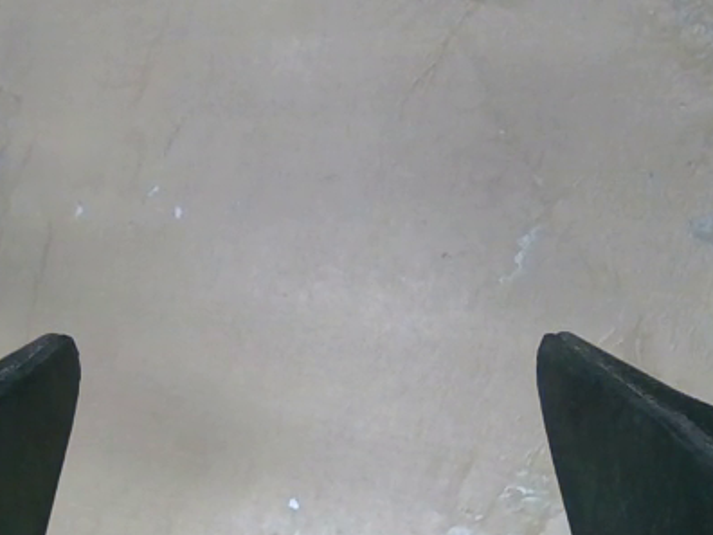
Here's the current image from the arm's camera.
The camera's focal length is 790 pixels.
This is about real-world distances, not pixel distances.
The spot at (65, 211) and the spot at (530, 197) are 27 centimeters apart.
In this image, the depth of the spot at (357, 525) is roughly 36 centimeters.
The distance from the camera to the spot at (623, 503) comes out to 11 centimeters.
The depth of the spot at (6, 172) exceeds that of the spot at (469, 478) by 14 centimeters.
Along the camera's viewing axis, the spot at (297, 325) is 39 centimeters out.
